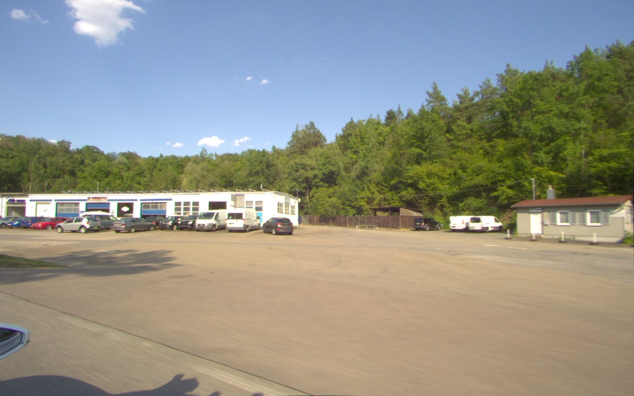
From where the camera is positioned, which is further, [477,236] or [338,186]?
[338,186]

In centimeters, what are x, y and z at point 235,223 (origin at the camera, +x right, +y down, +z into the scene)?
(-828, 194, 3292)

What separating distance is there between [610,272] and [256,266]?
1445 cm

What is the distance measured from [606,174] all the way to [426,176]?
2266 centimetres

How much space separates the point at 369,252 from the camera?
17444 mm

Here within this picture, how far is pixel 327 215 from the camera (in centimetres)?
6017

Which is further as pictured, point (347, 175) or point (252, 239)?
point (347, 175)

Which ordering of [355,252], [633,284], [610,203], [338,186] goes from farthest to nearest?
[338,186] → [610,203] → [355,252] → [633,284]

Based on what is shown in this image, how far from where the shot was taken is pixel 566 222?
3013cm

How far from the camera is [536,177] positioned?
1489 inches

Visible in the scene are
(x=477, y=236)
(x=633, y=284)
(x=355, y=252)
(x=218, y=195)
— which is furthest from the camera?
(x=218, y=195)

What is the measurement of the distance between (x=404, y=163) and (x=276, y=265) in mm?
50219

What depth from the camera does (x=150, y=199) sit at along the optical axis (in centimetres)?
4157

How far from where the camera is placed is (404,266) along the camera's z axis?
12.8m

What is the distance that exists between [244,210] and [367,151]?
3637 cm

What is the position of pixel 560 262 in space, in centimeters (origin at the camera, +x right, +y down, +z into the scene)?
(1215, 282, 1621)

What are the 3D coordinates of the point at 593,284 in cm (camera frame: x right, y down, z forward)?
(881, 248, 1036)

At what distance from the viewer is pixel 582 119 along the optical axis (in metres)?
37.9

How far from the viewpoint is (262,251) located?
56.3ft

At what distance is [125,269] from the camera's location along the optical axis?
9.91m

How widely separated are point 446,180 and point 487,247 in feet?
92.7

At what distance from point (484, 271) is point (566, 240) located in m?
24.0

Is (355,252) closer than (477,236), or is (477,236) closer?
(355,252)
